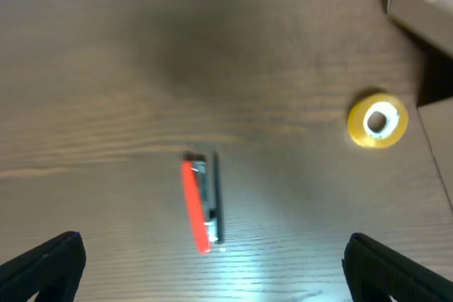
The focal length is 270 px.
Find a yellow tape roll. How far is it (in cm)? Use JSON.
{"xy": [382, 103], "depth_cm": 28.4}
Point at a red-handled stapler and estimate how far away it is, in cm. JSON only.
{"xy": [205, 213], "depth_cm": 30.2}
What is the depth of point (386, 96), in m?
0.284
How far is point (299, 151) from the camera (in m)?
0.310
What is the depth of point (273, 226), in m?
0.312
